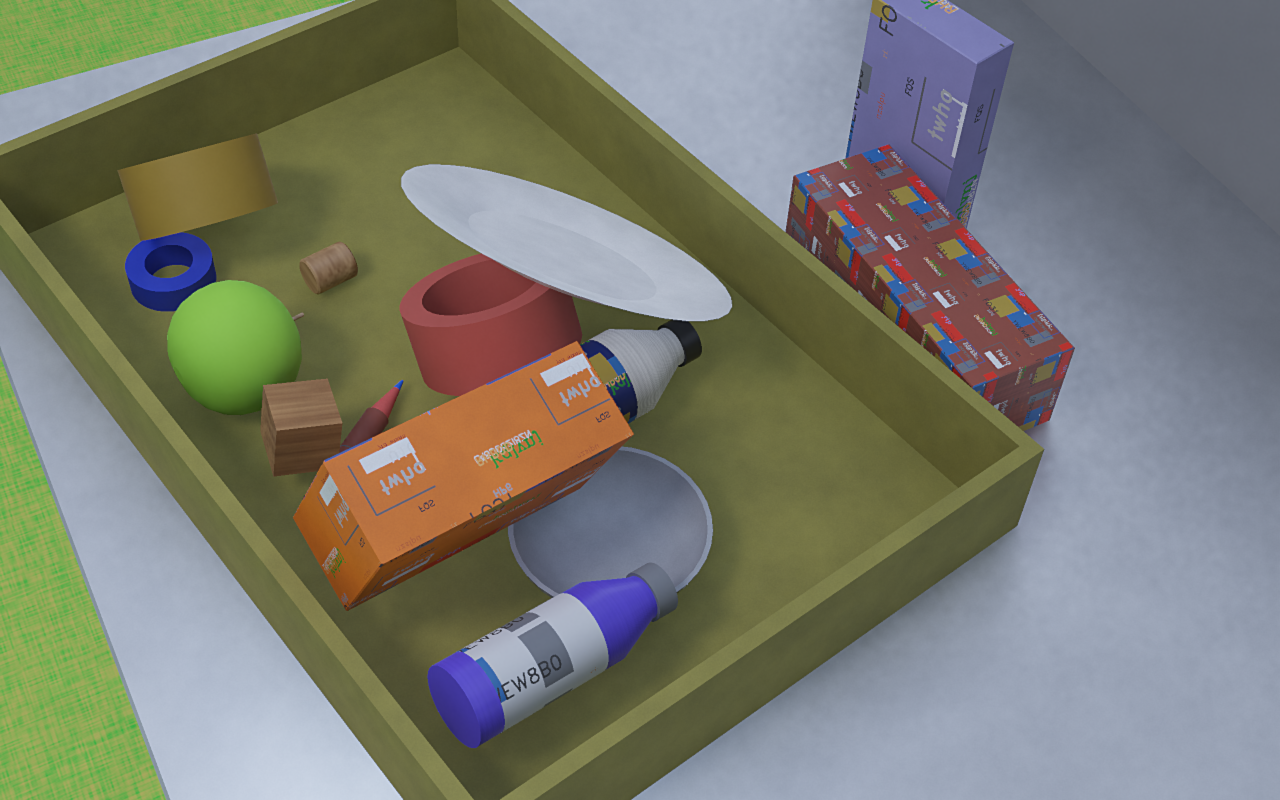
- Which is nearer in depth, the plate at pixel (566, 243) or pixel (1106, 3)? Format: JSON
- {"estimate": "plate at pixel (566, 243)"}
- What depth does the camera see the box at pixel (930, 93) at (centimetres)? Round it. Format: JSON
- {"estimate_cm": 109}
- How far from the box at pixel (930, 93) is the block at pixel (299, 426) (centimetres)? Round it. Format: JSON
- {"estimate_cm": 46}
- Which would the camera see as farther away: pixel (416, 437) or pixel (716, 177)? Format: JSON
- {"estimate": "pixel (716, 177)"}
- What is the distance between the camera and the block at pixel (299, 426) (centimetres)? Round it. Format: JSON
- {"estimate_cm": 97}
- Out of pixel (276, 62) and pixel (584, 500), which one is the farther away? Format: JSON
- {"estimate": "pixel (276, 62)"}
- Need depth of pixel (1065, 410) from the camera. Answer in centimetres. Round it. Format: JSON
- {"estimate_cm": 108}
